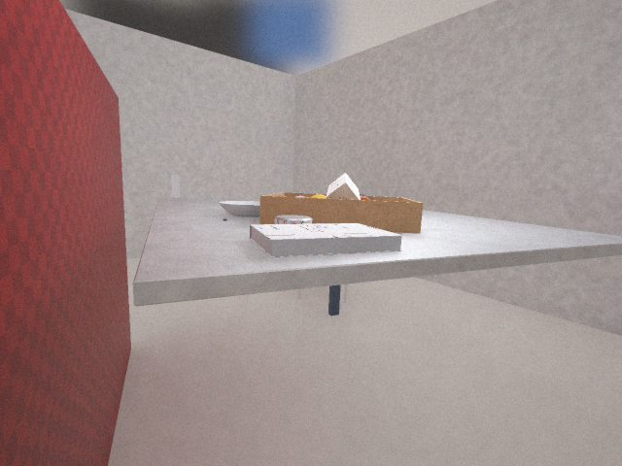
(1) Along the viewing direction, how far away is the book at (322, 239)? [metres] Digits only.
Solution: 0.515
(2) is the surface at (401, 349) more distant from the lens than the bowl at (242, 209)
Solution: Yes.
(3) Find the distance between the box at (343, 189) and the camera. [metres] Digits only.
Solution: 0.846
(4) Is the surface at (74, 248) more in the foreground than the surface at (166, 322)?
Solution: Yes.
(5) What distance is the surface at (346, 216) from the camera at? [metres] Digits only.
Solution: 0.805
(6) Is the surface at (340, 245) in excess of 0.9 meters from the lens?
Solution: No.
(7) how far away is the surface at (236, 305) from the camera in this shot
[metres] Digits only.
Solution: 2.507
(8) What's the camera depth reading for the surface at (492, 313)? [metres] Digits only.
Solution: 2.549
